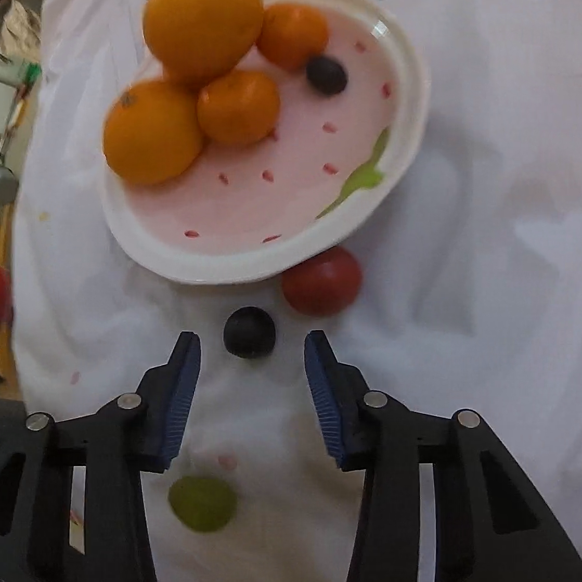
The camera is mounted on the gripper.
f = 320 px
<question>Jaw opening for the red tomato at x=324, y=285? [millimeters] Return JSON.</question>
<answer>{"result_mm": 32}</answer>
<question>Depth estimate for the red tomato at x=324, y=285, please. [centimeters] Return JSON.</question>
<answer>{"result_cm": 12.2}</answer>
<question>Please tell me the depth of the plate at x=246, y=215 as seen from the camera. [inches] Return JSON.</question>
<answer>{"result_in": 6.5}</answer>
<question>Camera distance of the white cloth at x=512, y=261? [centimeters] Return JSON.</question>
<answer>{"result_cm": 9.6}</answer>
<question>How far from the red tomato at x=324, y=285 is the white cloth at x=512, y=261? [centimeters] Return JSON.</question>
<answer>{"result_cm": 8.0}</answer>
